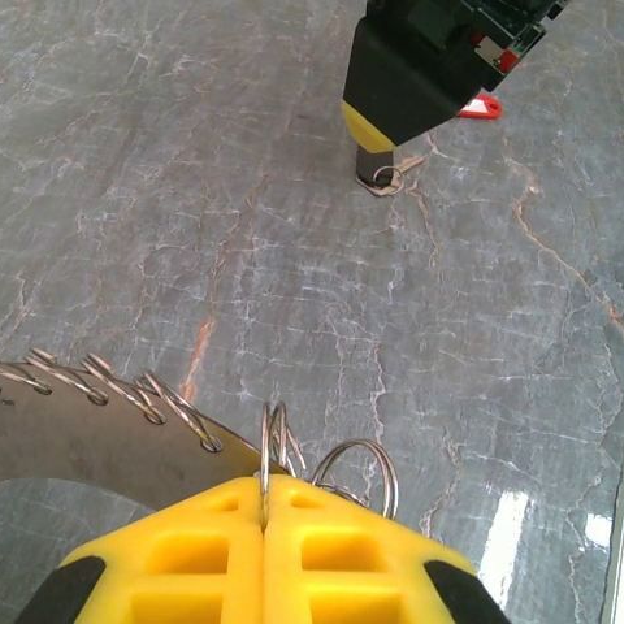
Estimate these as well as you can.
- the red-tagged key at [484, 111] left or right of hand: right
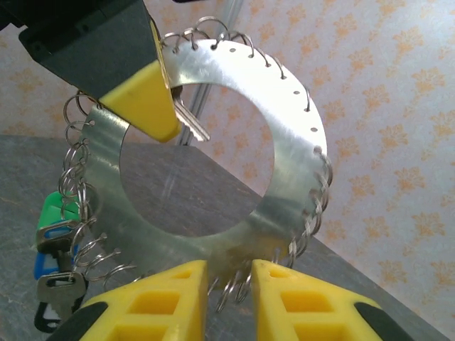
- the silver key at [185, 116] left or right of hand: left
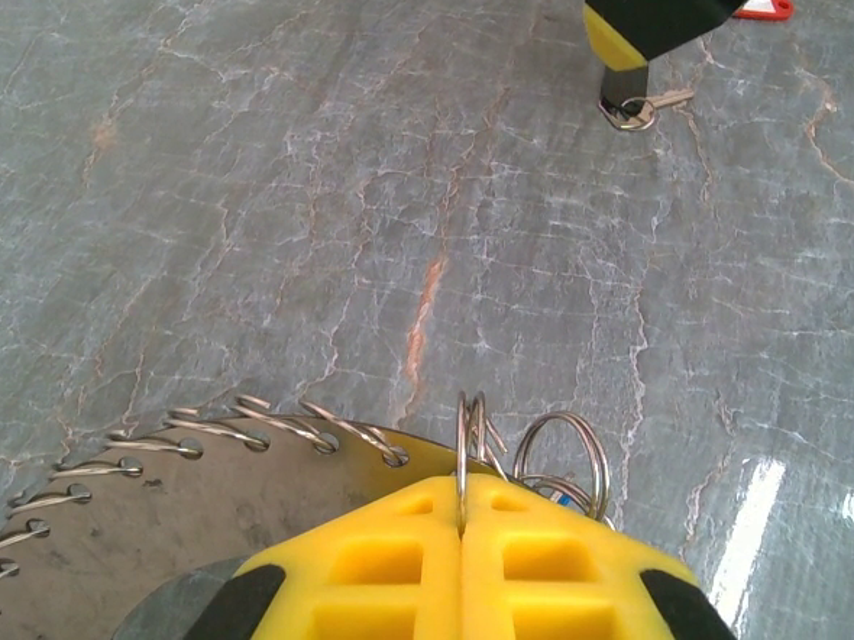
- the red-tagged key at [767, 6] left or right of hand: right
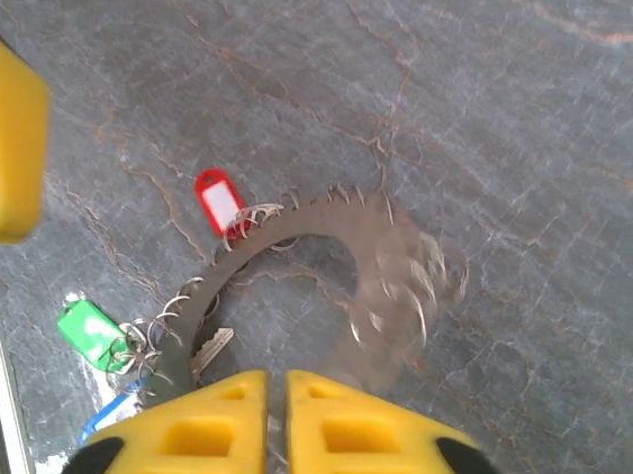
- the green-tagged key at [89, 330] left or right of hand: left
